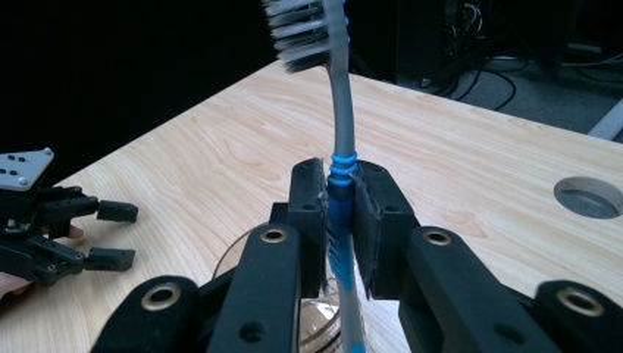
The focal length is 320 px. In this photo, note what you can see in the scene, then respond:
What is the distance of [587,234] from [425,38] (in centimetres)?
138.2

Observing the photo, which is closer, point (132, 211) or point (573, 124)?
point (132, 211)

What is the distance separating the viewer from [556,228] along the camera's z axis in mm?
259

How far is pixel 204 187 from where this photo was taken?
39.6cm

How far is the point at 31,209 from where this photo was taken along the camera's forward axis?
29.8 centimetres

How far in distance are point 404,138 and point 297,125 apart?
0.15 meters

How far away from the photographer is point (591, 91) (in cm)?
139.0

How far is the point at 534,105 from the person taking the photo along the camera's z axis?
4.624 feet

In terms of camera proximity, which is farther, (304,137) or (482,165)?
(304,137)

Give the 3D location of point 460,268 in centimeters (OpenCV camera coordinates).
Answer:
(2.9, 1.8, 6.2)

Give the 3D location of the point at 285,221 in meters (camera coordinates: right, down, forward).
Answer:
(-0.007, 0.012, 0.087)

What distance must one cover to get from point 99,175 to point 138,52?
37.6 cm

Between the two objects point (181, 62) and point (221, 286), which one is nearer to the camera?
point (221, 286)

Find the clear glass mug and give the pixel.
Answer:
(316, 324)

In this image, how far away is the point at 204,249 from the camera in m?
0.32

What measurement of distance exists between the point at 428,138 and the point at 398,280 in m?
0.32

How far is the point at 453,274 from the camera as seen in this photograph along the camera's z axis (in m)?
0.06

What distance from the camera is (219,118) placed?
1.705ft

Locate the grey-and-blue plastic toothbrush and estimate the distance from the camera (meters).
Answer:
[341, 183], 0.094 meters
